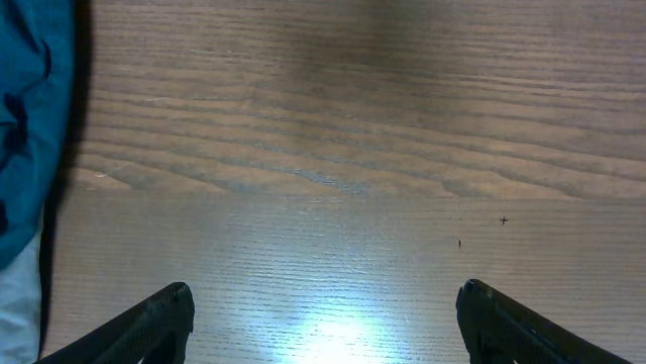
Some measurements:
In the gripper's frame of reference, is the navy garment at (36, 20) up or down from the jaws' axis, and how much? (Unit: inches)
2.9 inches up
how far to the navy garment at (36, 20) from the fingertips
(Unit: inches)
10.8 inches
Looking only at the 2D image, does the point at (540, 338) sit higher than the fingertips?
no
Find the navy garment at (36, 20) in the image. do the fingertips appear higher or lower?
lower
